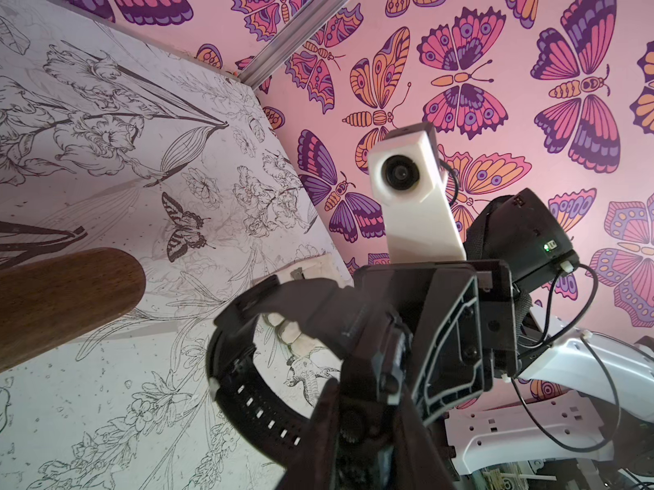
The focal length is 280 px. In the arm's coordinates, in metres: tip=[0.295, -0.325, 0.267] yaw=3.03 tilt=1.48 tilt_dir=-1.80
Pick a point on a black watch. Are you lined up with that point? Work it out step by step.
Black watch: pixel (245, 403)
Where the gripper would land if it went straight down: (256, 438)
Offset right in the picture ≈ -0.009 m
Offset up in the picture ≈ 0.010 m
Picture right, in the arm's axes = (cos(yaw), sin(yaw)) = (cos(3.03), sin(3.03)) = (-0.994, 0.111)
Picture up, in the arm's axes = (-sin(yaw), cos(yaw)) = (-0.111, -0.994)
Move = offset right · picture right + offset up · picture up = -0.009 · (-0.994, 0.111) + 0.010 · (-0.111, -0.994) = (0.008, -0.011) m
Target = tip + move = (0.295, -0.325) + (0.008, -0.011) = (0.303, -0.336) m
Distance to move = √(0.008² + (-0.011)²) = 0.014 m
Lined up (within 0.02 m)? 0.014 < 0.02, so yes
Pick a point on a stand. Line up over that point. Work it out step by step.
Stand: pixel (59, 306)
Where the gripper would land if it went straight down: (256, 438)
Offset right in the picture ≈ -0.083 m
Offset up in the picture ≈ 0.066 m
Picture right, in the arm's axes = (cos(yaw), sin(yaw)) = (cos(3.03), sin(3.03)) = (-0.994, 0.111)
Picture up, in the arm's axes = (-sin(yaw), cos(yaw)) = (-0.111, -0.994)
Move = offset right · picture right + offset up · picture up = -0.083 · (-0.994, 0.111) + 0.066 · (-0.111, -0.994) = (0.075, -0.075) m
Target = tip + move = (0.295, -0.325) + (0.075, -0.075) = (0.370, -0.400) m
Distance to move = √(0.075² + (-0.075)²) = 0.106 m
Lined up before the move (within 0.02 m)? 0.106 ≥ 0.02, so no
